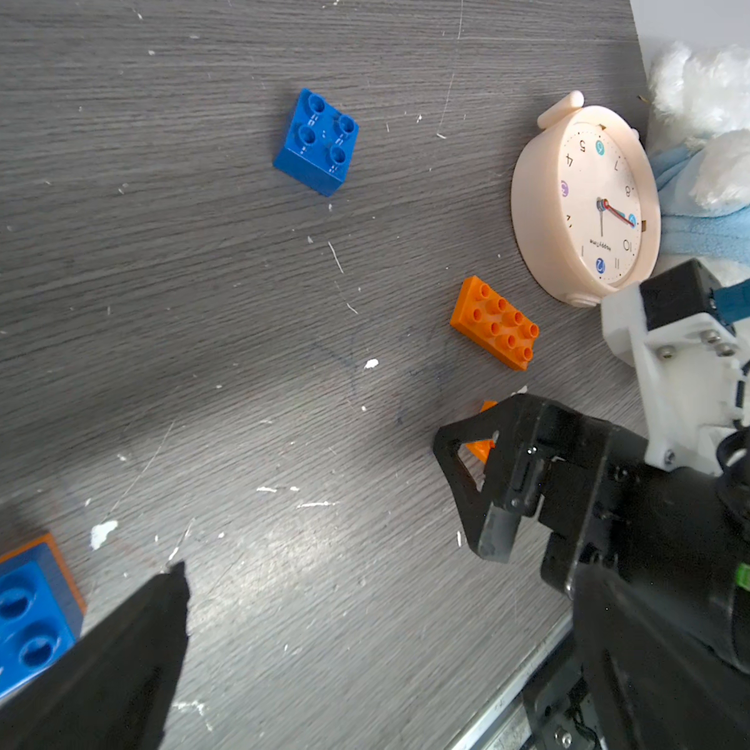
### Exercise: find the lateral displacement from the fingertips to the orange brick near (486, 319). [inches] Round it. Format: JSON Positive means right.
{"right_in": 3}

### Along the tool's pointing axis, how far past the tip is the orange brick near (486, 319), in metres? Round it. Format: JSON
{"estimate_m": 0.18}

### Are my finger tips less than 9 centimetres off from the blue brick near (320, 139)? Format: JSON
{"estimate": false}

